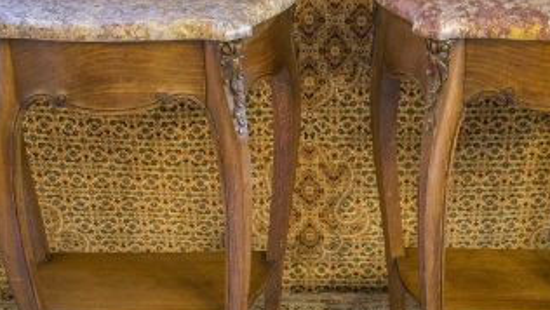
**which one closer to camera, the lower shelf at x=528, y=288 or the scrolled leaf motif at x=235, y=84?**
The scrolled leaf motif.

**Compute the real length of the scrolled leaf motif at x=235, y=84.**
About 14.6 centimeters.

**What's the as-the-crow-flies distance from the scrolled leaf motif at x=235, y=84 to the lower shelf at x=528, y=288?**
About 72.7 centimeters.

